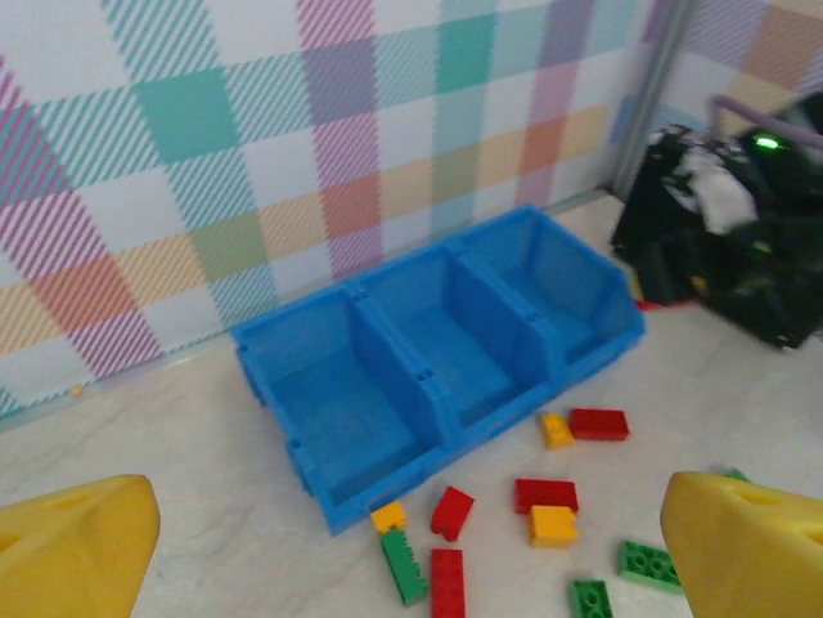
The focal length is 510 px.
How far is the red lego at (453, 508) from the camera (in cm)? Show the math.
Actual size ≈ 4.4 cm
Edge pixels: (441, 533), (461, 492)
Apparent size = √((461 − 441)² + (533 − 492)²) = 46 px
Distance from the camera = focal length × actual size ÷ apparent size = 510 × 4.4 ÷ 46 = 48.8 cm
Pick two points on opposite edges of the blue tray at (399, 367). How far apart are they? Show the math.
Actual size ≈ 24.8 cm
Edge pixels: (398, 259), (493, 436)
Apparent size = √((493 − 398)² + (436 − 259)²) = 201 px
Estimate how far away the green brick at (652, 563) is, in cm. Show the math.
Actual size ≈ 3.7 cm
Edge pixels: (647, 585), (657, 548)
Apparent size = √((657 − 647)² + (585 − 548)²) = 38 px
Distance from the camera = focal length × actual size ÷ apparent size = 510 × 3.7 ÷ 38 = 49.7 cm
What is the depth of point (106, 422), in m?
0.615
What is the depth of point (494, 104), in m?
0.728
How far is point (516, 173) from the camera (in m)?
0.846
